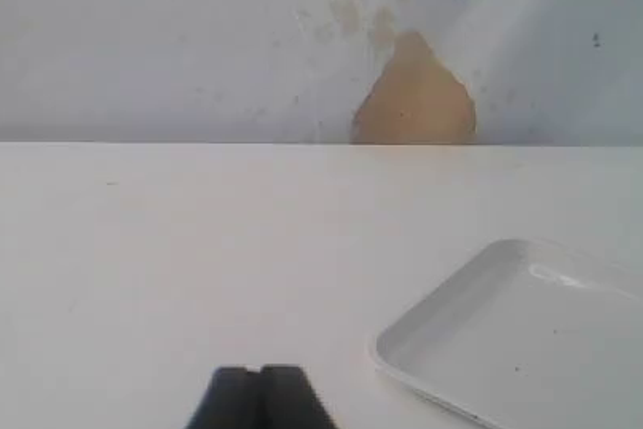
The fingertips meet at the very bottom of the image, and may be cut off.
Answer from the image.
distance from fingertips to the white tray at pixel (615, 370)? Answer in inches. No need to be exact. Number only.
14
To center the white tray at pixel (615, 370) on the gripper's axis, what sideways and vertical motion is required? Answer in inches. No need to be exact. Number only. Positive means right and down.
[8, 6]
